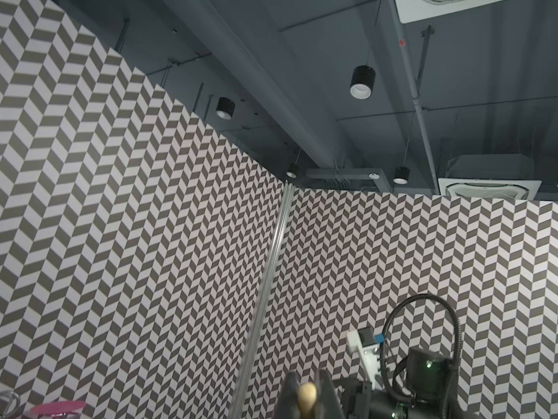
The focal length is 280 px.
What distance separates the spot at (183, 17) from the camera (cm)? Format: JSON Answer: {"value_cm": 192.3}
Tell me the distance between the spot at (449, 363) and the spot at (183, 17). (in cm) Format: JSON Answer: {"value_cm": 224.4}
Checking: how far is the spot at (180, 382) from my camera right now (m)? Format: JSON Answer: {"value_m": 0.744}
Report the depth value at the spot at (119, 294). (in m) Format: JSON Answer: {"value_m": 0.612}
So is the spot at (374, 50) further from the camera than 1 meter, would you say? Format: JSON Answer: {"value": true}
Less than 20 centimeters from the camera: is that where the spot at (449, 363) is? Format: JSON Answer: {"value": false}
